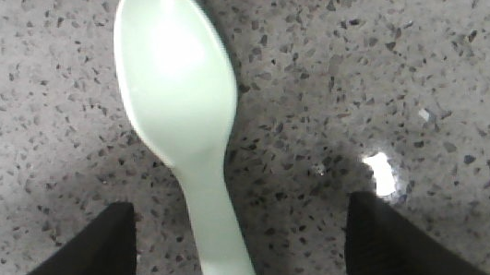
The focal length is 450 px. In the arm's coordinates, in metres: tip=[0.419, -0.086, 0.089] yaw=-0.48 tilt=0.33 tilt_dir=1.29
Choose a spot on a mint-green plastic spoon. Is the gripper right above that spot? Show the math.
Mint-green plastic spoon: pixel (176, 77)
Going straight down, the gripper lands at: (242, 204)
Offset right in the image ≈ -0.019 m
Offset up in the image ≈ 0.039 m
Image right, in the arm's axes = (cos(yaw), sin(yaw)) = (cos(-0.48), sin(-0.48)) = (0.887, -0.462)
Image up, in the arm's axes = (-sin(yaw), cos(yaw)) = (0.462, 0.887)
Move = offset right × image right + offset up × image up = -0.019 × (0.887, -0.462) + 0.039 × (0.462, 0.887) = (0.001, 0.043) m
Goal = tip + move = (0.419, -0.086) + (0.001, 0.043) = (0.420, -0.043) m
Distance to move = √(0.001² + 0.043²) = 0.043 m
Lined up (within 0.02 m)? 0.043 ≥ 0.02, so no
